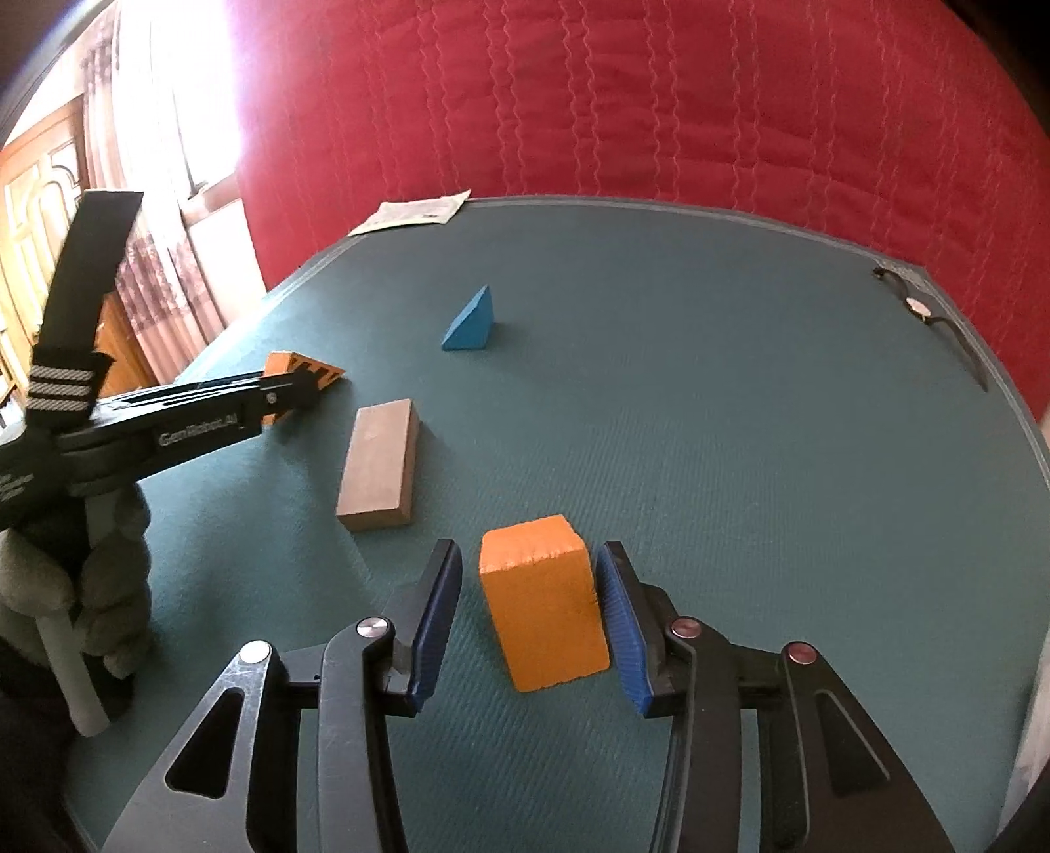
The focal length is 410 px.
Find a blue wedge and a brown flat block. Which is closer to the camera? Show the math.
Blue wedge: pixel (471, 322), depth ≈ 21.0 cm
Brown flat block: pixel (382, 464), depth ≈ 15.3 cm
Comparison: 15.3 < 21.0
Closer: brown flat block
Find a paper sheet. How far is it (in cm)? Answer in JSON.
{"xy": [414, 212], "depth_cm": 43.8}
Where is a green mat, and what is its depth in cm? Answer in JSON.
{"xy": [755, 427], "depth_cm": 16.3}
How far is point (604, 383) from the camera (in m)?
0.192
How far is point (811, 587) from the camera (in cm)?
11.1
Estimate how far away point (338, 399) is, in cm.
20.9
